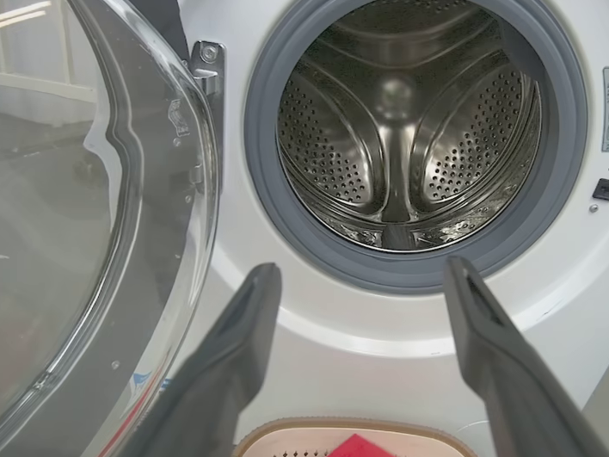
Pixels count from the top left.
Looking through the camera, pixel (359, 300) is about 0.453 m away.
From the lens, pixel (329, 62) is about 0.576 m away.
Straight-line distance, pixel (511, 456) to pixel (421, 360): 0.426 m.
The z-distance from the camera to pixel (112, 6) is 0.180 m.
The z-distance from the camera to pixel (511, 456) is 0.060 m.
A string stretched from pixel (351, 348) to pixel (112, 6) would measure 0.387 m.
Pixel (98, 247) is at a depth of 0.280 m.
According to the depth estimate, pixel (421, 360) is 0.459 m from the camera.
